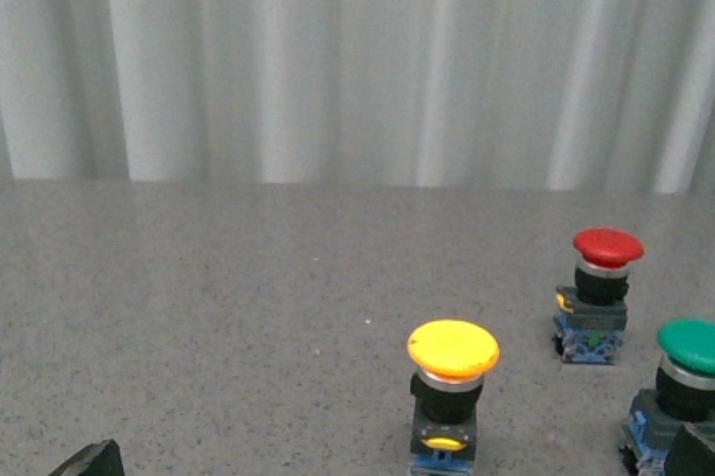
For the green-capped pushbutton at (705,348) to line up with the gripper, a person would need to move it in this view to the left.
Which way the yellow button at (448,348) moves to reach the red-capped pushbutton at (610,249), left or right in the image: right.
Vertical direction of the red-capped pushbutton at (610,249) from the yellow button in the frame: up
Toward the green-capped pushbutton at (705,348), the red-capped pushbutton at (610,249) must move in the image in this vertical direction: down.
